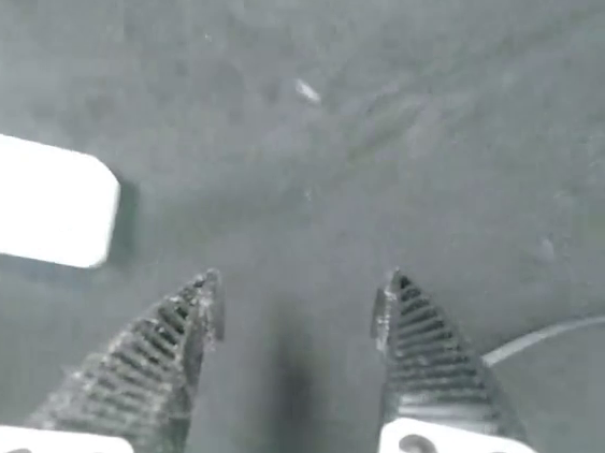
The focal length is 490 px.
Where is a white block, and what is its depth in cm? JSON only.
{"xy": [20, 195], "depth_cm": 14.8}
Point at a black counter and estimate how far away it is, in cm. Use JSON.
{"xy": [433, 102], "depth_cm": 18.1}
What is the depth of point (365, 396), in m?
0.177
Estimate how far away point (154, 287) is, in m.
0.169
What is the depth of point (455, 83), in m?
0.182
